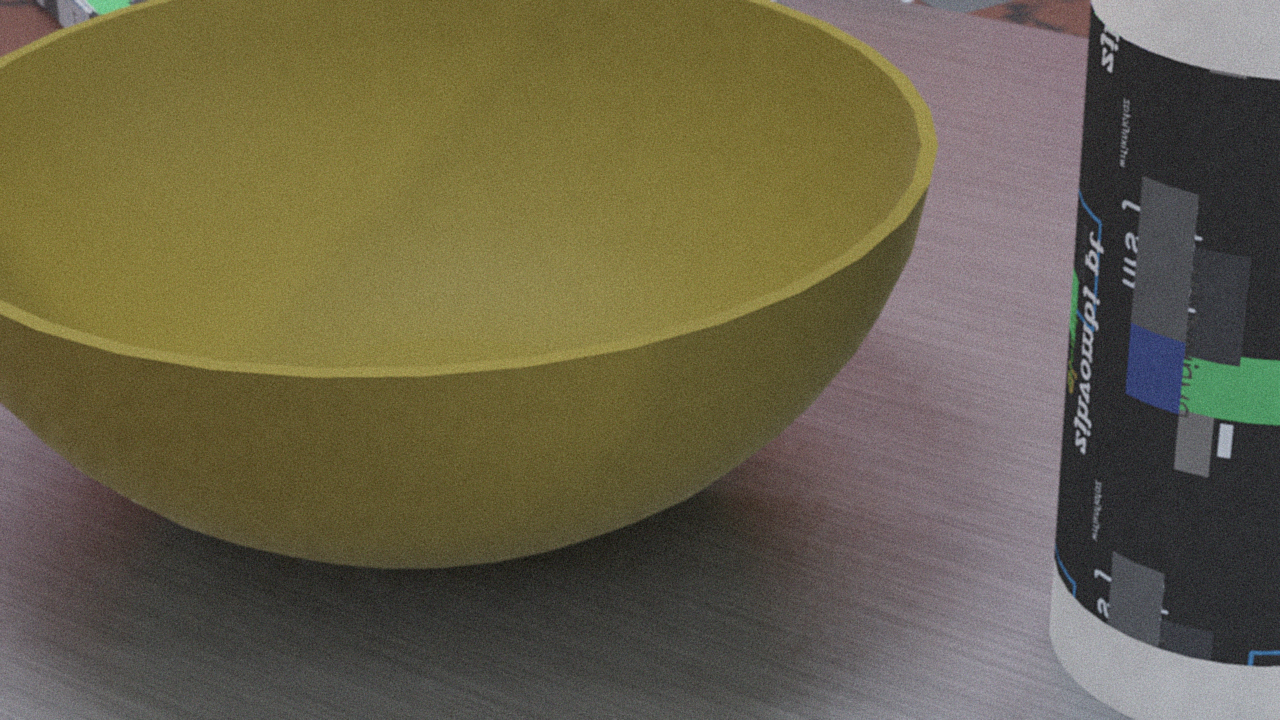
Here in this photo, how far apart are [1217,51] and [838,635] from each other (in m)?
0.129

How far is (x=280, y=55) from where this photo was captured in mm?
564

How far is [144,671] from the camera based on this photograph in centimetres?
45.2

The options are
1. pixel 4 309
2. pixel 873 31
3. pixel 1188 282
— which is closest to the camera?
pixel 1188 282

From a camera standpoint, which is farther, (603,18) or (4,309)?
(603,18)

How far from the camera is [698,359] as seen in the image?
1.378ft

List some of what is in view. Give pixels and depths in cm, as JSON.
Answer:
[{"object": "bowl", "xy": [441, 253], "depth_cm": 56.4}]

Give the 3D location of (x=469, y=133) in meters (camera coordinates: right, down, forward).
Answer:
(-0.036, -0.048, 0.571)

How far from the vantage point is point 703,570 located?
47.7 centimetres

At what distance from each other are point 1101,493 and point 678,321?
0.443 feet

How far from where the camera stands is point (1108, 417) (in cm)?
41.8

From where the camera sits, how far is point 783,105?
54.0cm

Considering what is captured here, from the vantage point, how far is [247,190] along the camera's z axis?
55.9 centimetres

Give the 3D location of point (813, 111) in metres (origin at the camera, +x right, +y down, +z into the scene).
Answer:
(0.034, -0.049, 0.533)

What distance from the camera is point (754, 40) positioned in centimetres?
54.5

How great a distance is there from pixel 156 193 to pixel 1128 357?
0.223 m

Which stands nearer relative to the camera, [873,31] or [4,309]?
[4,309]

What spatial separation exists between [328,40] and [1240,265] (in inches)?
9.41
